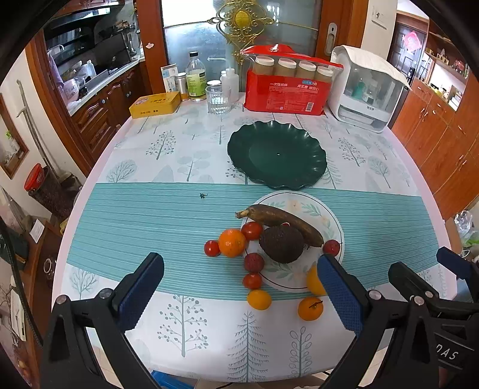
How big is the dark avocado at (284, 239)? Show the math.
Physical size ≈ 6.0 cm
Endpoints: (268, 256), (296, 228)
Size in the image = √((296 − 268)² + (256 − 228)²) = 40 px
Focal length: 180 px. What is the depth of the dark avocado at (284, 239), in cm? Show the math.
Depth = focal length × physical size / size in the image = 180 × 6.0 / 40 = 27.0 cm
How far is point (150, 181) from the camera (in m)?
0.39
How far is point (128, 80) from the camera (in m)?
1.35
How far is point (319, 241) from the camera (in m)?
0.28
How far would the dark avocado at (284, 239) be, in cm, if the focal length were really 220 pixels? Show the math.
Depth = focal length × physical size / size in the image = 220 × 6.0 / 40 = 33.0 cm
